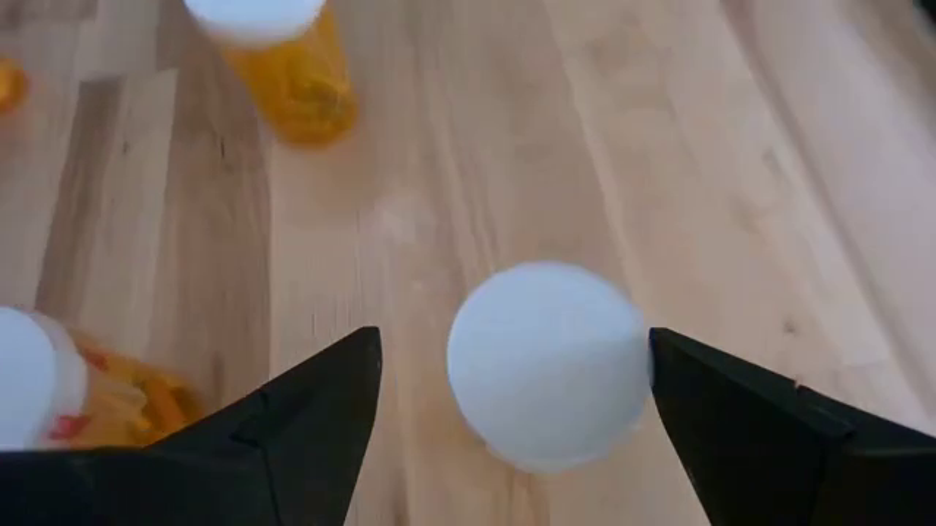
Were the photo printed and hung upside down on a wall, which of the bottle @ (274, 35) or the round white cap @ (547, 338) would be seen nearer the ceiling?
the round white cap
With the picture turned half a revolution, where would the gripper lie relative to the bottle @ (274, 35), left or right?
left
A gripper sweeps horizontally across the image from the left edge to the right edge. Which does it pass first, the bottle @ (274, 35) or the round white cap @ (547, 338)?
the bottle
